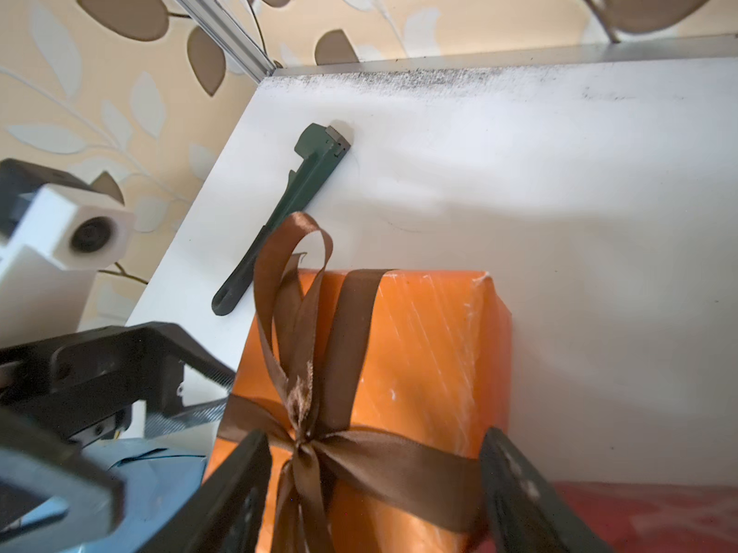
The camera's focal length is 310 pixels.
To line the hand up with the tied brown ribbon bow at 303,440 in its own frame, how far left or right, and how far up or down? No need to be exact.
3 cm to the left / 3 cm down

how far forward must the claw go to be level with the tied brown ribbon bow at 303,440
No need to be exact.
3 cm

